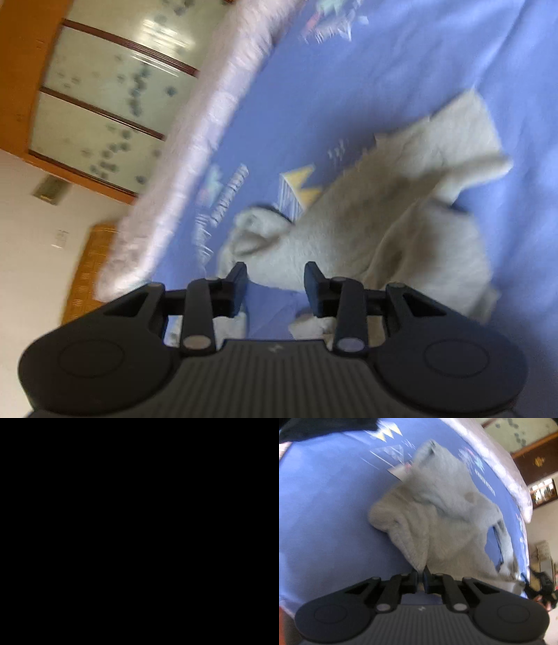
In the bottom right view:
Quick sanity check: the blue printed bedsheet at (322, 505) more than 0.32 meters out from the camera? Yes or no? no
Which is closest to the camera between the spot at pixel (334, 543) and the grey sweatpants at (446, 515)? The spot at pixel (334, 543).
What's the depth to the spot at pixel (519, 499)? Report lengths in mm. The depth is 754 millimeters.
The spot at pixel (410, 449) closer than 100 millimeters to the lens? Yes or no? no
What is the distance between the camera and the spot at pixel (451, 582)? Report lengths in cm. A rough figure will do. That's 9 centimeters.
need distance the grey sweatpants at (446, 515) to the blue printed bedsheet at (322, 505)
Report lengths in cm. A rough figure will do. I get 21 centimeters.
